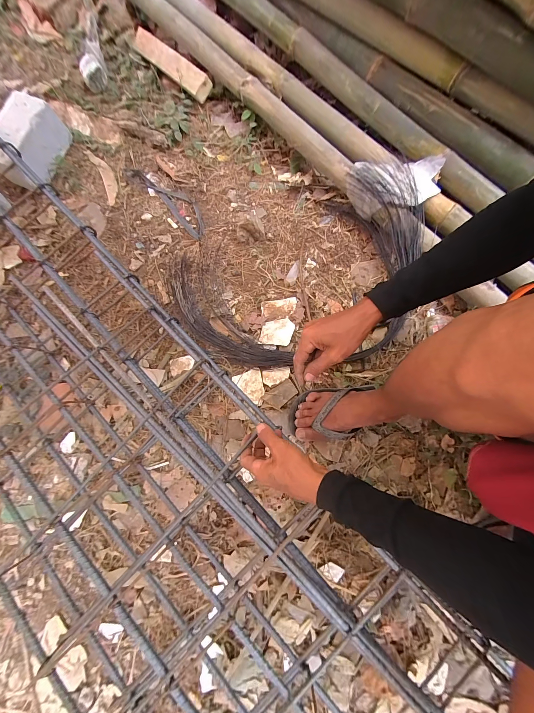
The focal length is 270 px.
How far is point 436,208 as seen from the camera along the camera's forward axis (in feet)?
1.964

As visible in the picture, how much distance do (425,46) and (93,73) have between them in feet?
2.671

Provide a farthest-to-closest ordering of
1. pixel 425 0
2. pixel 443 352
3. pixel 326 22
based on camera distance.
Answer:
pixel 326 22 → pixel 425 0 → pixel 443 352

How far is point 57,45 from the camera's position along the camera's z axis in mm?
780

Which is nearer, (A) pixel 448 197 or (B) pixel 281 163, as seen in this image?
(A) pixel 448 197

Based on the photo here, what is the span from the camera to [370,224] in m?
0.655

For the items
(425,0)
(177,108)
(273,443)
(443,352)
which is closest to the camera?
(443,352)

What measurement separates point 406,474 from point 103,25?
143.0cm

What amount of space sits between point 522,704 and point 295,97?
3.638ft

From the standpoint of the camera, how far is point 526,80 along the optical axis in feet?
1.527

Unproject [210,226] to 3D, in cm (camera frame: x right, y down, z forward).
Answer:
(-14.8, -33.8, 68.9)

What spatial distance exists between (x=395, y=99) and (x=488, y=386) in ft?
2.480

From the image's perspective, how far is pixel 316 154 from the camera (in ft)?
2.119

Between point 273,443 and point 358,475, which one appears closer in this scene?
point 273,443

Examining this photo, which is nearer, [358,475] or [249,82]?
[358,475]

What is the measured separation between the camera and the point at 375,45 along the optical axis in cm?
58.2

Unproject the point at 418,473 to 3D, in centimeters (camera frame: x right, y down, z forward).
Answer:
(32.9, 25.3, 57.5)

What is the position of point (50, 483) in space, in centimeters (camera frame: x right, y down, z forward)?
(-46.2, 26.9, 56.5)

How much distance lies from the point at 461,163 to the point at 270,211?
0.431 metres

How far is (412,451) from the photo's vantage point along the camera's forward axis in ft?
1.935

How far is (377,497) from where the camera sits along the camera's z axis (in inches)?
12.71

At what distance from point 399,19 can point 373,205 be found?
34.4 cm

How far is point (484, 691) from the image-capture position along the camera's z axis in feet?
1.591
